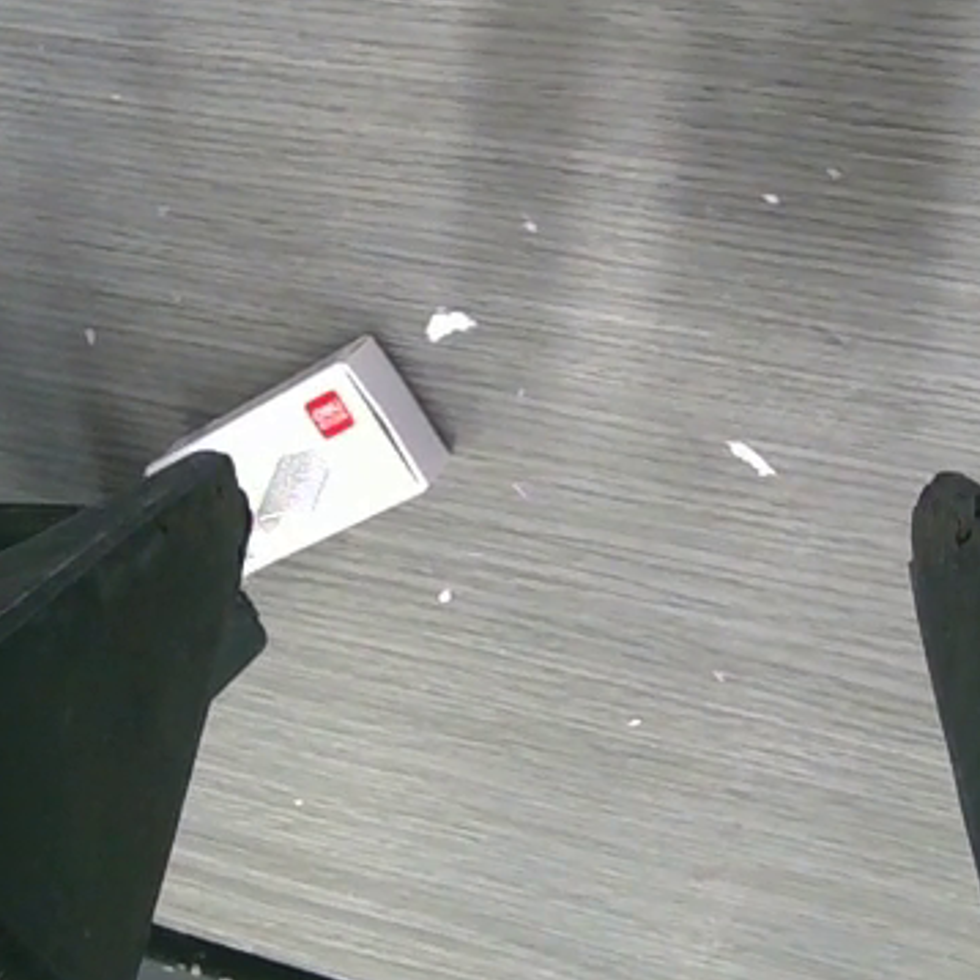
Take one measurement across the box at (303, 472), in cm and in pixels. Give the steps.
Physical span ≈ 3.2 cm
Edge pixels: (259, 394), (338, 532)
Span in pixels = √((338 - 259)² + (532 - 394)²) = 159 px
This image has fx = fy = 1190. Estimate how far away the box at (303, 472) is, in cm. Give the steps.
Depth = focal length · physical span / span in pixels = 1190 · 3.2 / 159 = 23.9 cm
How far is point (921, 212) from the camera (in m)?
0.204
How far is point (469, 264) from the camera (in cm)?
22.7
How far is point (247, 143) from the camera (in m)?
0.230
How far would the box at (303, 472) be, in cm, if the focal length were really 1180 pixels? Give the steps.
Depth = focal length · physical span / span in pixels = 1180 · 3.2 / 159 = 23.7 cm
